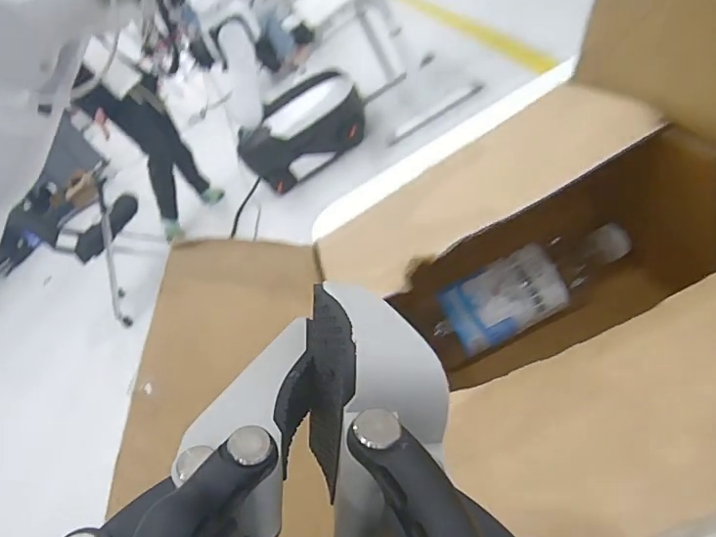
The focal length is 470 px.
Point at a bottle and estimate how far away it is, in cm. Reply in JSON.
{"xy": [534, 284], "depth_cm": 37.3}
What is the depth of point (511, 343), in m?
0.40
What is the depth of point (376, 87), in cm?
268.3
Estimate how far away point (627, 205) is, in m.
0.35
